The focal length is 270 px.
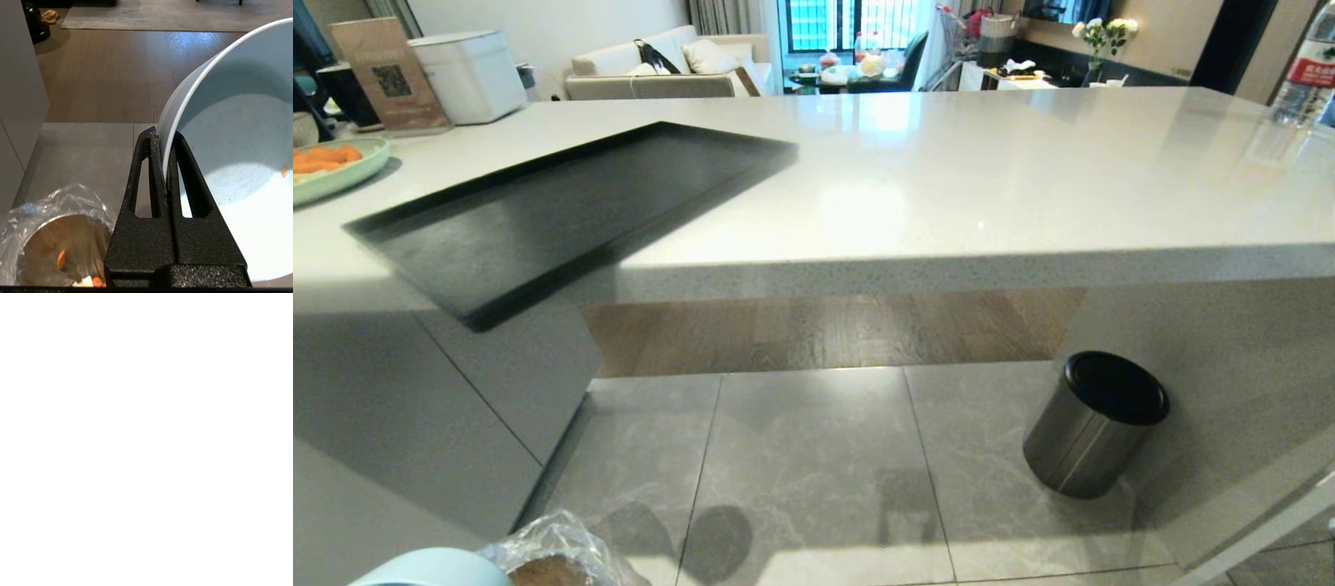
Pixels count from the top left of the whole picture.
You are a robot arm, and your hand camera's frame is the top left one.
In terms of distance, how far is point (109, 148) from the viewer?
1043mm

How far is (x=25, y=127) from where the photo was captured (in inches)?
32.19

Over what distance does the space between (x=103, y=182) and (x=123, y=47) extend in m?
0.974

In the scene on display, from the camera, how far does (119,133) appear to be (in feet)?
3.622

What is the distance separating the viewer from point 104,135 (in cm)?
109.1

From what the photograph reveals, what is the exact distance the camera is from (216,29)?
182.7 centimetres

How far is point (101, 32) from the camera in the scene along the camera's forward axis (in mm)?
1712

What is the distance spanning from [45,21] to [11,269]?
170.9 centimetres

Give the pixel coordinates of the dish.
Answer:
(284,163)

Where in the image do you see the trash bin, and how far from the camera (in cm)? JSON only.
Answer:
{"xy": [51, 244], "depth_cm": 55.3}

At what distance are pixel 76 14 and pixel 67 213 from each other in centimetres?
174.1

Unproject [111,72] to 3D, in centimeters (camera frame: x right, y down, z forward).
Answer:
(-19.0, -39.1, 140.9)

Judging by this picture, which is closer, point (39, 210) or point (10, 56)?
point (39, 210)

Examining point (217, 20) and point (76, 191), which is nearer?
point (76, 191)

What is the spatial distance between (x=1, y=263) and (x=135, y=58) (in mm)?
1296

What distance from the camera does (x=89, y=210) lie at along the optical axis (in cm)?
53.9

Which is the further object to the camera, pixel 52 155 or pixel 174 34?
pixel 174 34

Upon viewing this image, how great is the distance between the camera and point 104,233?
51.9 cm

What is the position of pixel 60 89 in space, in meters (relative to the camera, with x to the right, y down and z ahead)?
(-0.419, -0.275, 1.279)
